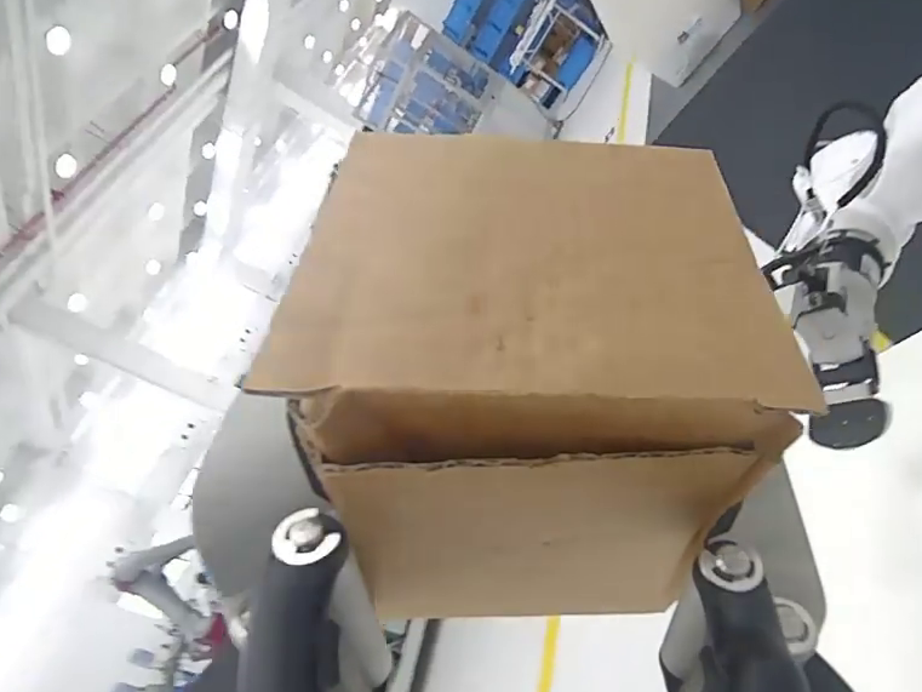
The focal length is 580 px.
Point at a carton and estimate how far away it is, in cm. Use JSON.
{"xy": [517, 341], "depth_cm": 8.9}
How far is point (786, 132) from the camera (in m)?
1.064
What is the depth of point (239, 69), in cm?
727.4
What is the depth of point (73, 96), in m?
5.949
